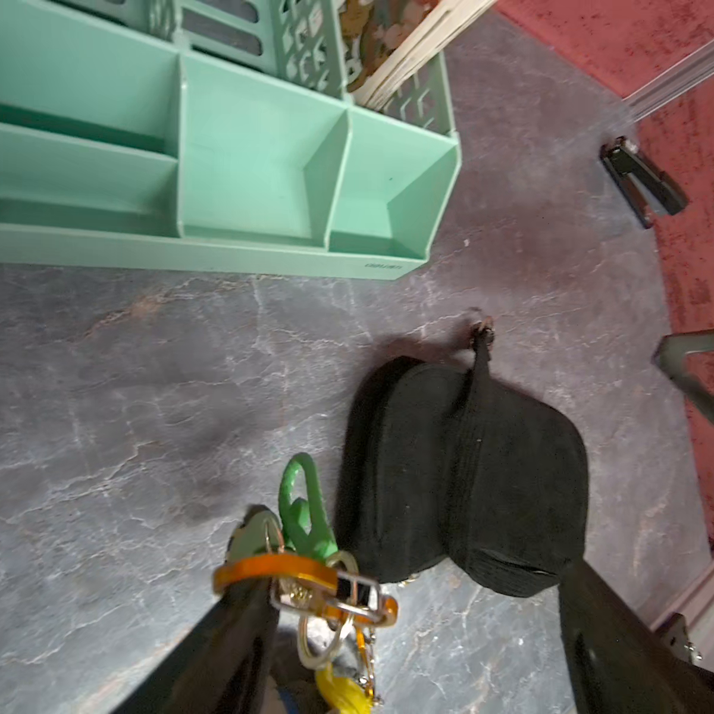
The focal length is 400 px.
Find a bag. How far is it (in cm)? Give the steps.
Position in the image: (463, 479)
Edge pixels: (456, 563), (482, 325)
Span in pixels = √((482 - 456)² + (563 - 325)²) = 239 px
Actual span ≈ 18.0 cm
Distance from the camera = focal length · actual span / span in pixels = 400 · 18.0 / 239 = 30.1 cm
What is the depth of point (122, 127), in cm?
19.8
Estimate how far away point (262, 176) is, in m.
0.247
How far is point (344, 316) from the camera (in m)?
0.300
